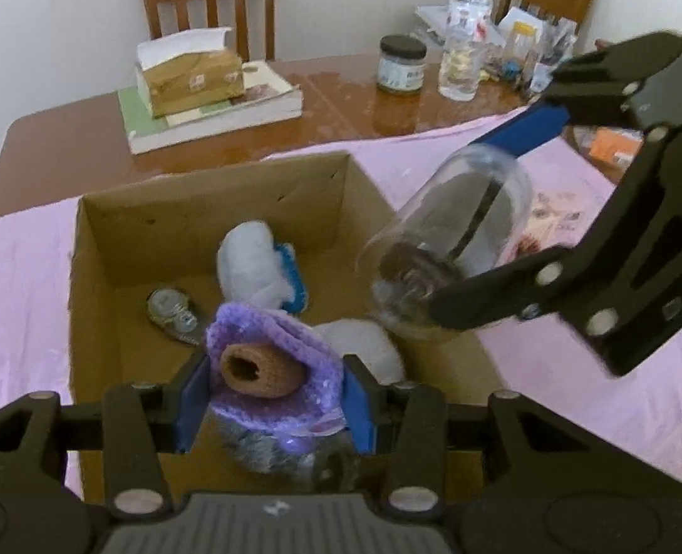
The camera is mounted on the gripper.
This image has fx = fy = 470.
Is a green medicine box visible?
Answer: Nope
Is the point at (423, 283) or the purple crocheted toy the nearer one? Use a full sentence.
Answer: Out of the point at (423, 283) and the purple crocheted toy, closest to the camera is the purple crocheted toy.
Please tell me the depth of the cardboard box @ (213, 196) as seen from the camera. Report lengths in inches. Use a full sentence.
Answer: Along the camera's viewing axis, the cardboard box @ (213, 196) is 13.7 inches out.
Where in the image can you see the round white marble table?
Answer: There isn't a round white marble table in this view.
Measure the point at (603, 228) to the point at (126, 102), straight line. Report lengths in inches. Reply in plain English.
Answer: Straight-line distance, the point at (603, 228) to the point at (126, 102): 24.9 inches.
